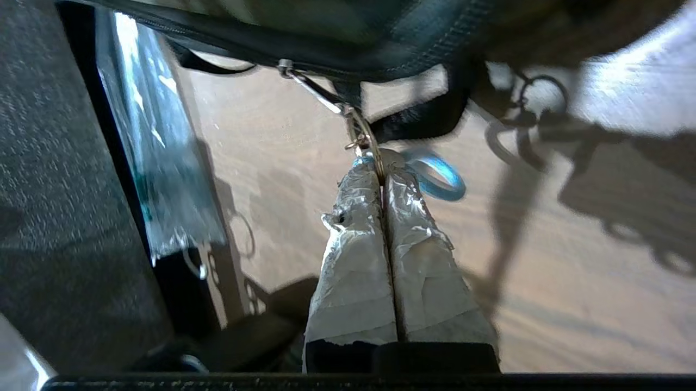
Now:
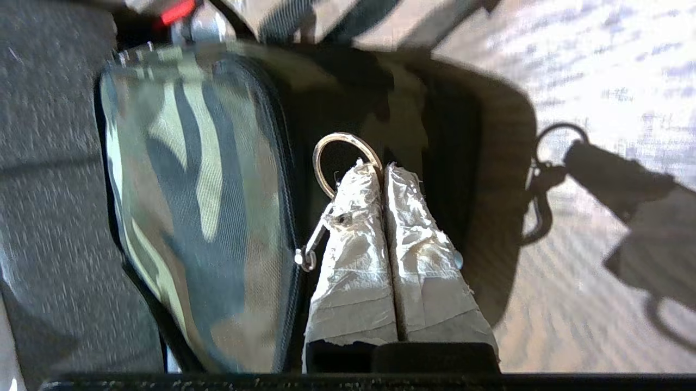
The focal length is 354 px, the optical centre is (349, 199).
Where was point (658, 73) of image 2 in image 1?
out of view
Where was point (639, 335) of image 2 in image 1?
out of view
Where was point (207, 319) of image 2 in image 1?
out of view
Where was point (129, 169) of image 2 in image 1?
out of view
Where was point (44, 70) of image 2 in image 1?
out of view
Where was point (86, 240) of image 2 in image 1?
out of view
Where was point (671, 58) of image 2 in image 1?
out of view
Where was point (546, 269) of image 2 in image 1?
out of view
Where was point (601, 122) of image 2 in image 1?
out of view
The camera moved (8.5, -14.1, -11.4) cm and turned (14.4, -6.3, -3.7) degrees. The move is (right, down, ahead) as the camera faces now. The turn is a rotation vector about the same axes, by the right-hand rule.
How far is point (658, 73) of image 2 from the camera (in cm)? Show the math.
Match in image 1: out of view, so can't triangulate
Depth ≈ 16.9 cm
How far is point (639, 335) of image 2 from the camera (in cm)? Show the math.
Match in image 1: out of view, so can't triangulate
Depth ≈ 19.3 cm
